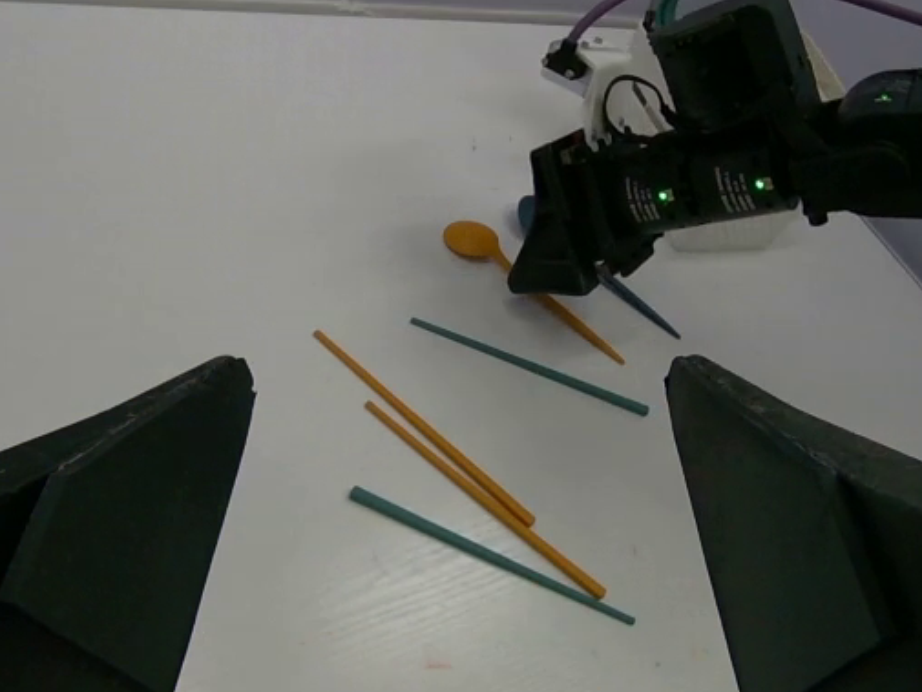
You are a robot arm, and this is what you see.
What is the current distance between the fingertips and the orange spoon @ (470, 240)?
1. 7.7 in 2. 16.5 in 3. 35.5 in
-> 2.
